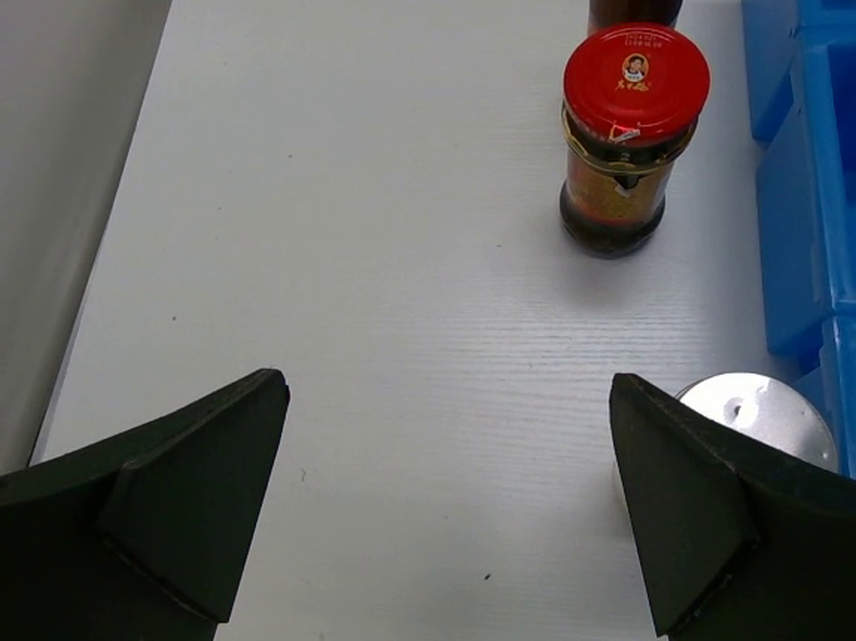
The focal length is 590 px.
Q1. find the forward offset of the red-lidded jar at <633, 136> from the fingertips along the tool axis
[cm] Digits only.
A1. 14.7

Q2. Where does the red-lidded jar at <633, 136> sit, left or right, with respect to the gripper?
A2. right

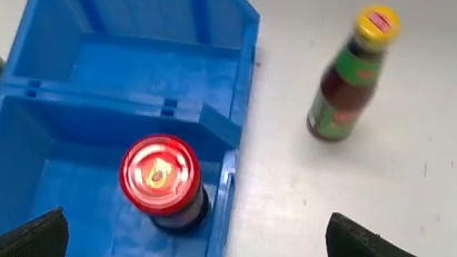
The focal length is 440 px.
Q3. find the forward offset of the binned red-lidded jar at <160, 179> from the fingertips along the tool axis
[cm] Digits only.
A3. 13.6

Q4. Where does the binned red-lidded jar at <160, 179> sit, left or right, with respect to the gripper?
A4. left

